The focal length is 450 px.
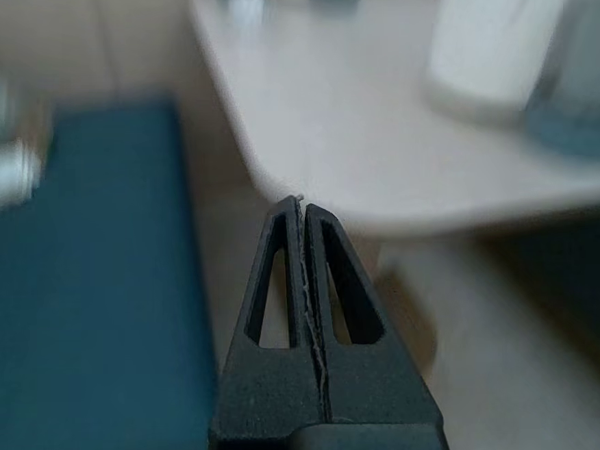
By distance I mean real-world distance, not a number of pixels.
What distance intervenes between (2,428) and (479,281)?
131.5 centimetres

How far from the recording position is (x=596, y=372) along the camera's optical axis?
118.8 centimetres

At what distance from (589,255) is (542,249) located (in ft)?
0.538

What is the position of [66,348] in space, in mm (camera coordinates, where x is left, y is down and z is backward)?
(339, 179, -620)

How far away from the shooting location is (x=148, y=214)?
2.885 ft

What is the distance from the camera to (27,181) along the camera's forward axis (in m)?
0.965

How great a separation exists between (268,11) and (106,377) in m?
0.866

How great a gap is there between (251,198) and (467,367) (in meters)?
0.946

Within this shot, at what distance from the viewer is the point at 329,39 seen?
889mm

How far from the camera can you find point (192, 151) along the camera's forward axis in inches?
63.63

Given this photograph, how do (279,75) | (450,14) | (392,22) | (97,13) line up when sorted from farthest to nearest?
(97,13), (392,22), (279,75), (450,14)

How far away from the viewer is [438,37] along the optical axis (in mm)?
611

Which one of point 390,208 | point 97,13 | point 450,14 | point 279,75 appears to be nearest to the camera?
point 390,208

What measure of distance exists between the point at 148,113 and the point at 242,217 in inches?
21.13

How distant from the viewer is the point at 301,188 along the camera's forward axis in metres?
0.478

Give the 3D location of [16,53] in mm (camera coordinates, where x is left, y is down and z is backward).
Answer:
(825, -501, -1235)

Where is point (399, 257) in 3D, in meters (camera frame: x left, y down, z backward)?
(-0.325, 0.107, -1.525)

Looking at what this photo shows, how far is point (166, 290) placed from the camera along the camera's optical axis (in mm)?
715

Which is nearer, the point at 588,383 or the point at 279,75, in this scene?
the point at 279,75

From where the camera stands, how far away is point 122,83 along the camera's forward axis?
138.9 centimetres

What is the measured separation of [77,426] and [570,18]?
2.386 feet

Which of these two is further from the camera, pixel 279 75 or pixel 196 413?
pixel 279 75

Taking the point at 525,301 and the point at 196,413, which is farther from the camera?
the point at 525,301
